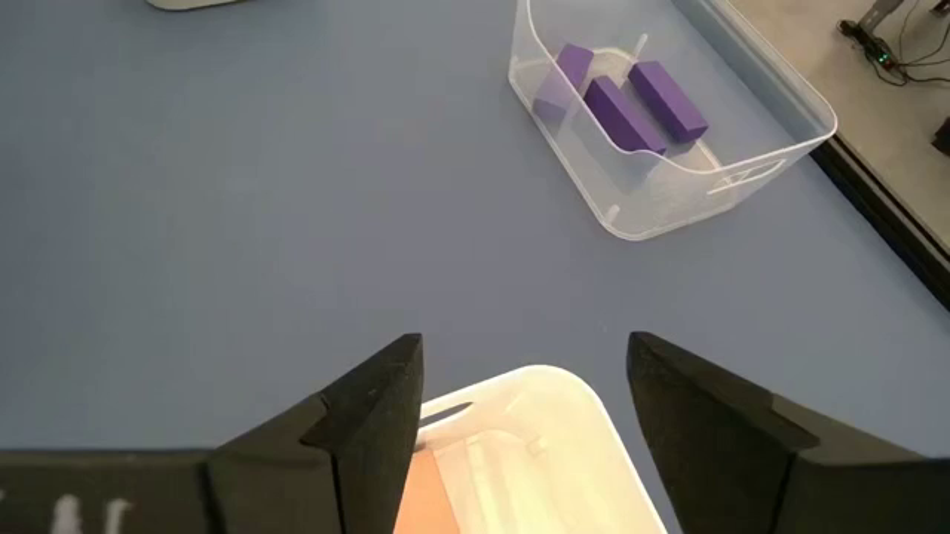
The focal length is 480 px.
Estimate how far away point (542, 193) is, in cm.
32.4
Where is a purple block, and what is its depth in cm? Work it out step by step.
Location: (671, 106)
Edges: (637, 64), (696, 139)
Apparent size = sqrt((696 - 637)^2 + (139 - 64)^2) = 95 px
Real size: about 7.6 cm
Depth = focal length * real size / apparent size = 480 * 7.6 / 95 = 38.4 cm
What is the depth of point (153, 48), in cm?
32.9
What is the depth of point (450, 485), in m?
0.23
